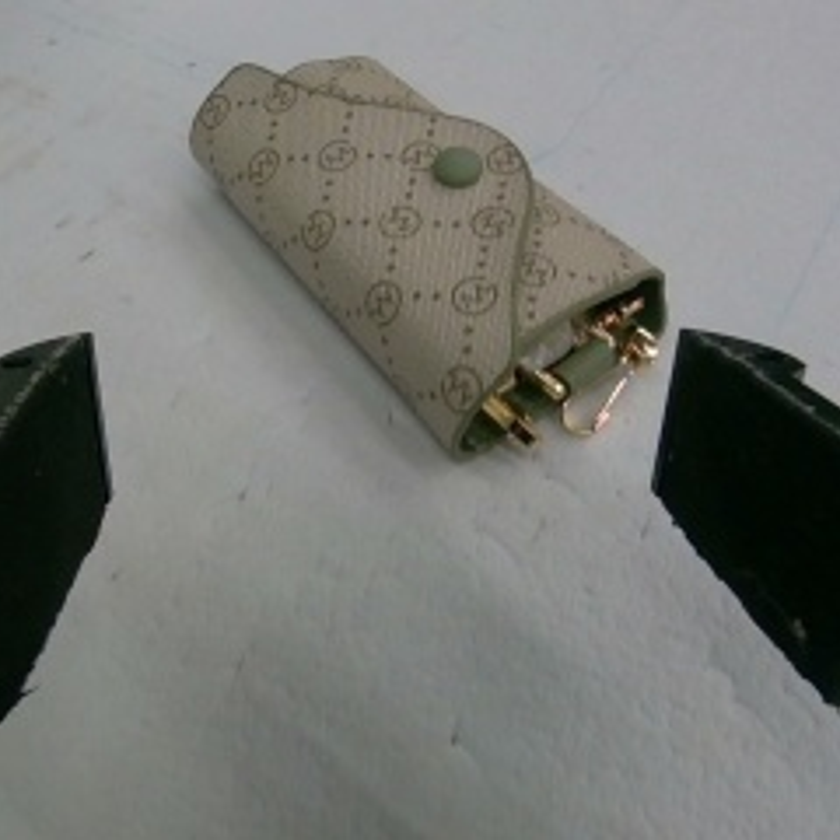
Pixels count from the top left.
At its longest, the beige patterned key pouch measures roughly 116 mm.
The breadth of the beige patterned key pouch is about 53 mm.
